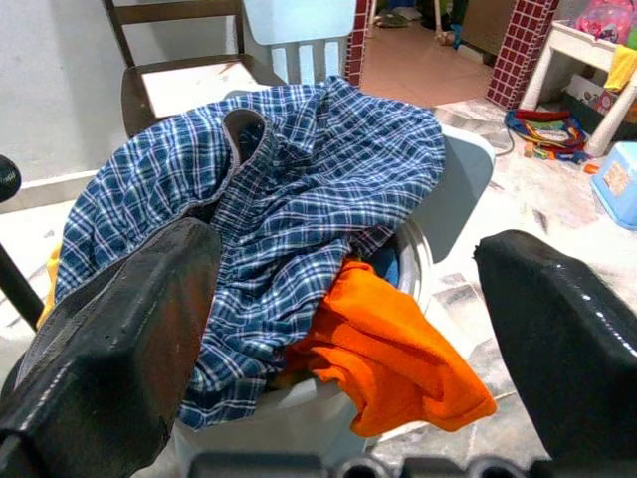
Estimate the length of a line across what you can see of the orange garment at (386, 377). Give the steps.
True size ~ 8.7 cm
Edges: (357, 415), (430, 323)
Size in pixels = sqrt((430 - 357)**2 + (415 - 323)**2) = 117 px
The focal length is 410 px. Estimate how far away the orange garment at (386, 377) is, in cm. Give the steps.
Depth = focal length * true size / size in pixels = 410 * 8.7 / 117 = 30.5 cm
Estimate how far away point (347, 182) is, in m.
0.420
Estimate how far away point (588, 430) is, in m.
0.066
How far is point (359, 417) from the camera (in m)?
0.308
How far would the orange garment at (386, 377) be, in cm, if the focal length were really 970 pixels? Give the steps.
Depth = focal length * true size / size in pixels = 970 * 8.7 / 117 = 72.1 cm
